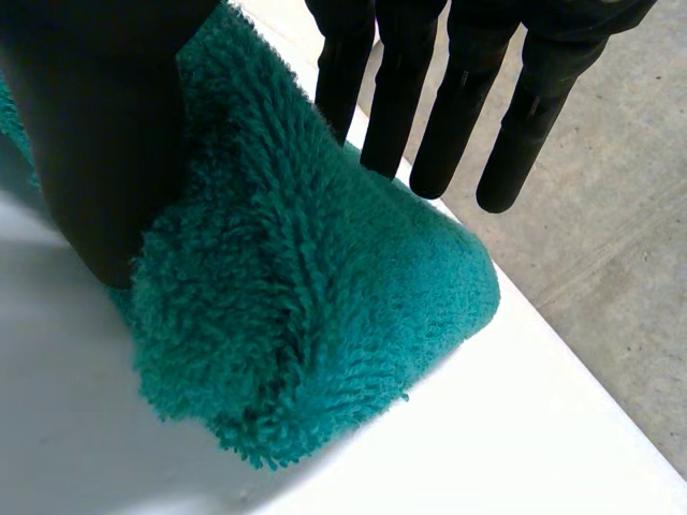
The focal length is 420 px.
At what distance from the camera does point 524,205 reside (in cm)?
63.7

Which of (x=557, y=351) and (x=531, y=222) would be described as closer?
(x=557, y=351)

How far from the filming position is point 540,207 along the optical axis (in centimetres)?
62.2

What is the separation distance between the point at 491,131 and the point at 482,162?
0.052 metres

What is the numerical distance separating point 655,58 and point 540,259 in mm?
303

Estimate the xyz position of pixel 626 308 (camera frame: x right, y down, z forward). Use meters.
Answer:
(0.372, 0.071, 0.544)

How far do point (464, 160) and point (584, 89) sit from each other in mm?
194

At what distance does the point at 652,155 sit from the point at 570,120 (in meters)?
0.117

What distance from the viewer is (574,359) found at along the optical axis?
1.752ft

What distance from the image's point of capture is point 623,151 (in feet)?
1.865

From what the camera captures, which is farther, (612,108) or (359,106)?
(359,106)

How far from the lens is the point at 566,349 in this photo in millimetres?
545

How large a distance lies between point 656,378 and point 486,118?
439 mm

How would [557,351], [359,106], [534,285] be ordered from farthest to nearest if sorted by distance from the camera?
[359,106] > [534,285] > [557,351]

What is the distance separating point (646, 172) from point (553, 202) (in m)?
0.116

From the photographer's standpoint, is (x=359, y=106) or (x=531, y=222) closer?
(x=531, y=222)

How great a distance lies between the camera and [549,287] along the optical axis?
23.74 inches

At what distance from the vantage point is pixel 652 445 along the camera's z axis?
491 mm

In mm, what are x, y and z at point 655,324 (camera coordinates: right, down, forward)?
(395, 88, 525)

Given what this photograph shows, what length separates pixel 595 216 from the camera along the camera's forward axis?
1.900ft

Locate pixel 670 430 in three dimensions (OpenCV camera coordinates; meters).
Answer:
(0.397, 0.213, 0.503)

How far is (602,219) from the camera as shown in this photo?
1.881ft

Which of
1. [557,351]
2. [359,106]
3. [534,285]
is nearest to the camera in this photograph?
[557,351]
